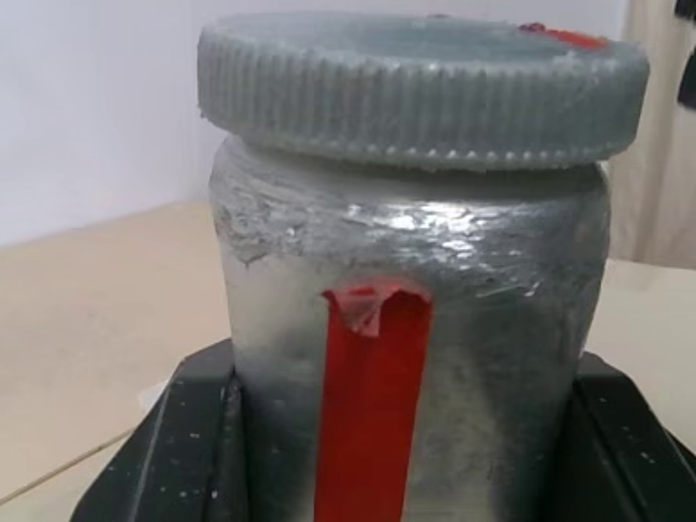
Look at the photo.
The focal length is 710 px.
Seen from the camera, the spot at (402, 230) lies at a depth of six centimetres.
The spot at (106, 513) and the spot at (517, 415) sit about four centimetres from each other.
The distance from the camera to the spot at (517, 415) is seven centimetres.
The actual distance between the spot at (452, 167) and the spot at (384, 478) is close to three centimetres.
The 3D distance between the spot at (501, 119) and the spot at (350, 382) comes to three centimetres.
